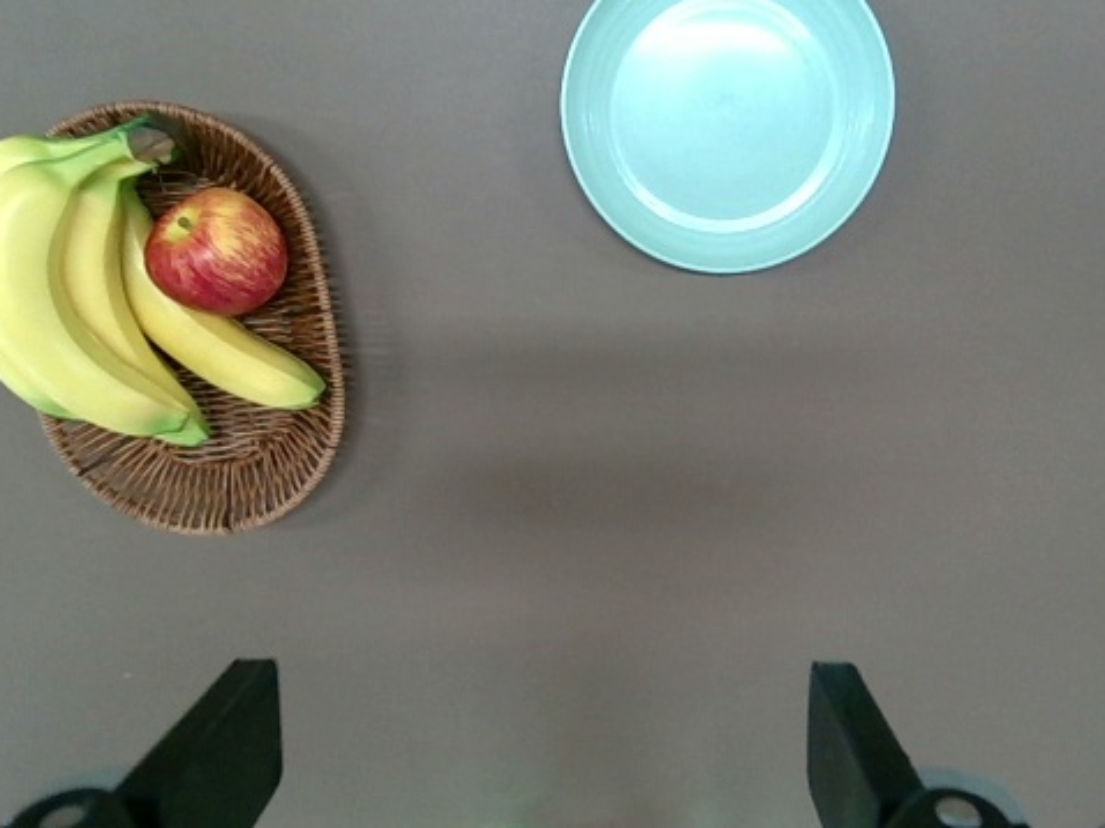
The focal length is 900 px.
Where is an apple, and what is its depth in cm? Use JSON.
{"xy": [213, 250], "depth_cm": 50.5}
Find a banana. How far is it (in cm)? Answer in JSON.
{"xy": [213, 345], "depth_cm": 54.1}
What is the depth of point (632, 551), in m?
0.622
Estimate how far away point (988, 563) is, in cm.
61.7
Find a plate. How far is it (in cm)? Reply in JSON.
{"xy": [727, 84], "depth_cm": 54.4}
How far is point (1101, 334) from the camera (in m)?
0.580
